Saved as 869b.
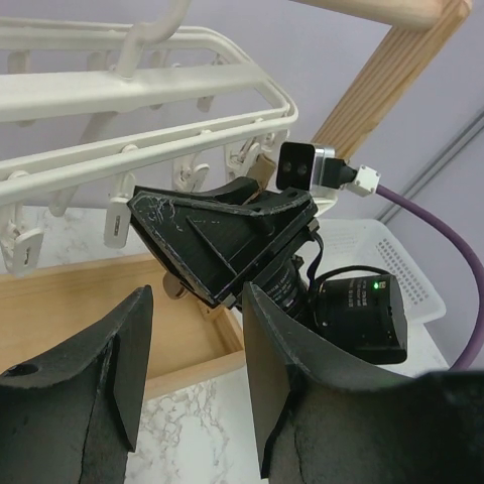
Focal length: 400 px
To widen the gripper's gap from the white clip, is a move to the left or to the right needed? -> Right.
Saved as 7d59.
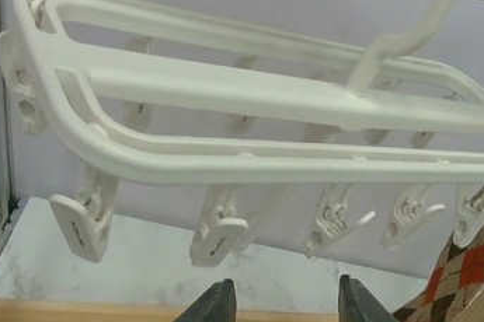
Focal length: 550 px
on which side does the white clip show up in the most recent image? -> Right.
